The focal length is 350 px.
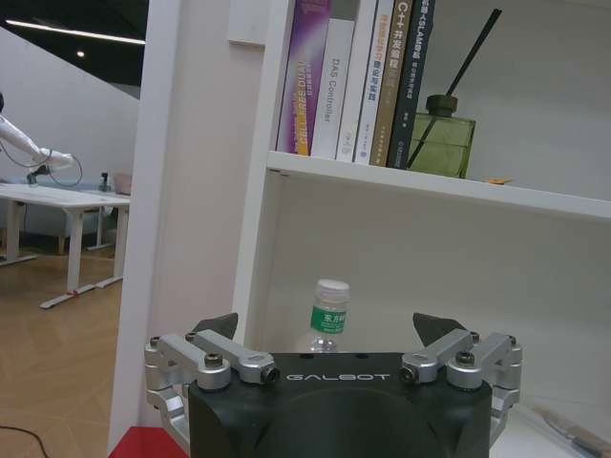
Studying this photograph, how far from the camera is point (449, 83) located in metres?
0.543

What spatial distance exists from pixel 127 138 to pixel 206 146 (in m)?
4.486

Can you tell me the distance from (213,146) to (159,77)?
0.137m

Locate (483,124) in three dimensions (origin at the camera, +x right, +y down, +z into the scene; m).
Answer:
(0.298, -0.161, 0.547)

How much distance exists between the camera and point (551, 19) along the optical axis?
528 mm

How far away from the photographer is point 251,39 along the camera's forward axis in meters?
0.545

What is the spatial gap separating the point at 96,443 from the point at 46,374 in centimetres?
55.5

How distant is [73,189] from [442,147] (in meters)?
3.934

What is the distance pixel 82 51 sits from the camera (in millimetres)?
4602

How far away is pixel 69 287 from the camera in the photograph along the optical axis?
2.427 m

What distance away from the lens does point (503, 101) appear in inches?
21.37

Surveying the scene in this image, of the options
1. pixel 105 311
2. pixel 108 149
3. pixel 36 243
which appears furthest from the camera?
pixel 108 149

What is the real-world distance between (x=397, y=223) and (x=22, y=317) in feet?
7.905

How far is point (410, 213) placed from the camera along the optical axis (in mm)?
562

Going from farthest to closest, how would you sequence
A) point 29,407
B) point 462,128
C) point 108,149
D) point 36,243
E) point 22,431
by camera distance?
1. point 108,149
2. point 36,243
3. point 29,407
4. point 22,431
5. point 462,128

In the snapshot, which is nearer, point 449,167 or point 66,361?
point 449,167

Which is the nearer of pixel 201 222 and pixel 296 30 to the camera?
pixel 296 30

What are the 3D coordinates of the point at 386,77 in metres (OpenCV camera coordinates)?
(0.100, -0.166, 0.385)

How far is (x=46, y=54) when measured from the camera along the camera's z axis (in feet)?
10.892

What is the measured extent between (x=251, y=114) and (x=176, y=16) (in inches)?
7.58

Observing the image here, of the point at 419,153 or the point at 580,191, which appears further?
the point at 580,191

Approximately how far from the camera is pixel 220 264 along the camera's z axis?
1.938ft

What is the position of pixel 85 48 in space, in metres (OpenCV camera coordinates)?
(-2.849, -2.387, 4.599)
